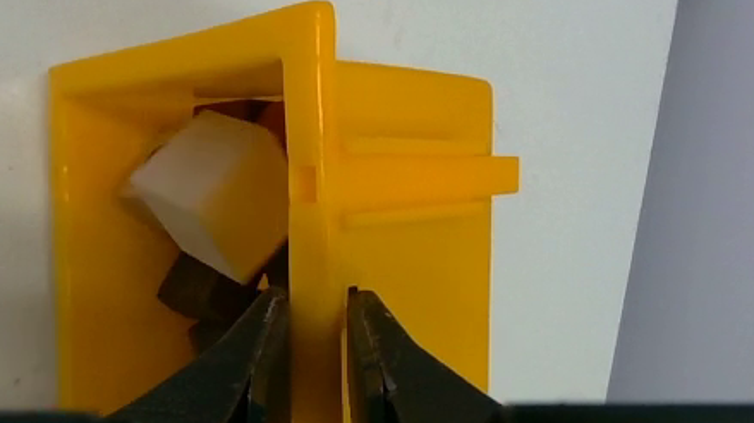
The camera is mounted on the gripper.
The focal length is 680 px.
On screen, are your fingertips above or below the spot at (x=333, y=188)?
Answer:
Below
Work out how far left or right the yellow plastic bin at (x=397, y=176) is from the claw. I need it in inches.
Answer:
Right by 0.7 in
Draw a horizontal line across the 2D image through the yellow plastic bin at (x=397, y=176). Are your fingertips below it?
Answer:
Yes
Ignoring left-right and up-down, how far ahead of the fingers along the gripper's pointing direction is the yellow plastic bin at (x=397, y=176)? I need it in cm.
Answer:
2.4 cm
